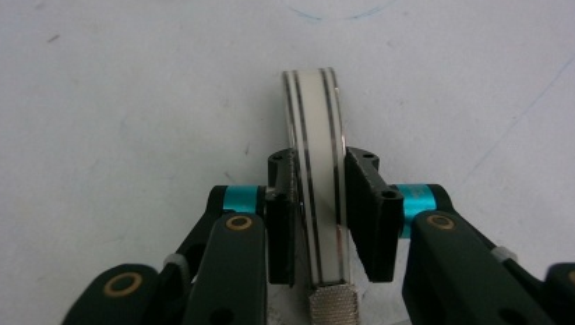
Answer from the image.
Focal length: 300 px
The depth of the point at x=46, y=151 is 11 centimetres.
The camera sees the white key fob @ x=317, y=177 at a depth of 9 centimetres.
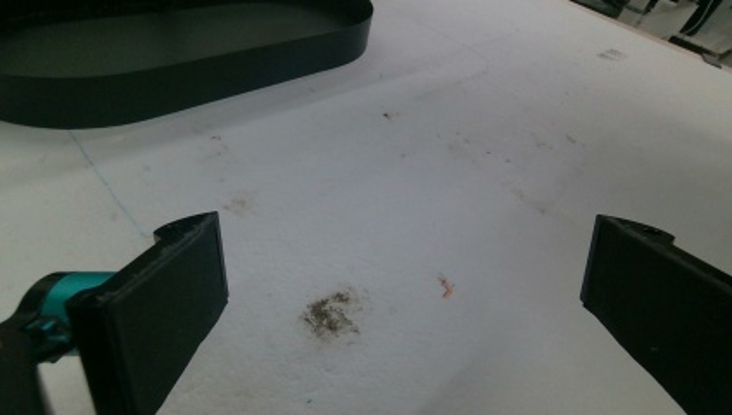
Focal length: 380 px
The depth of the tray @ x=214, y=73 is 24 centimetres.
The camera sees the point at x=125, y=230 at a depth of 17 centimetres.
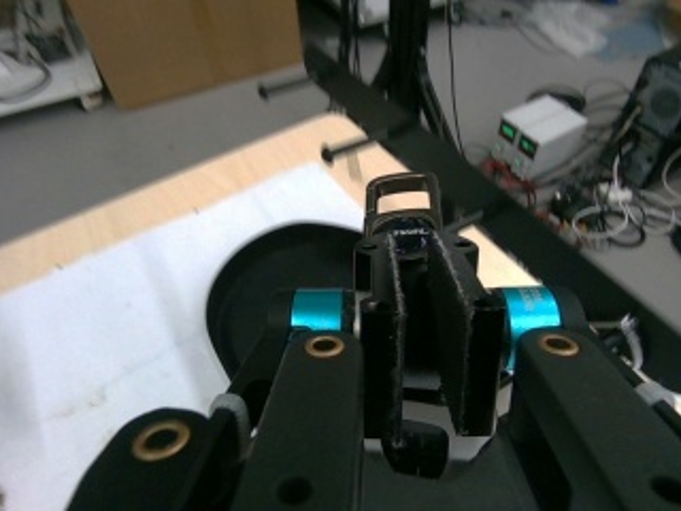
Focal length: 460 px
The depth of the tray @ x=243, y=290 is 39 centimetres.
The camera sees the point at x=552, y=39 at a depth of 190 centimetres.
